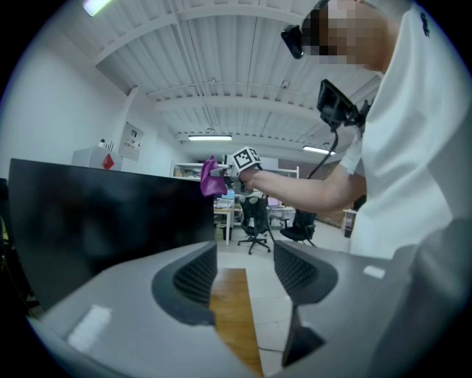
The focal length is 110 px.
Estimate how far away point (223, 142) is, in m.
3.371
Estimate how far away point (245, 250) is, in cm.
179.7
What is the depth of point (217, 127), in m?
2.794
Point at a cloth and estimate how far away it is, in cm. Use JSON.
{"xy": [212, 180], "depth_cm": 41.8}
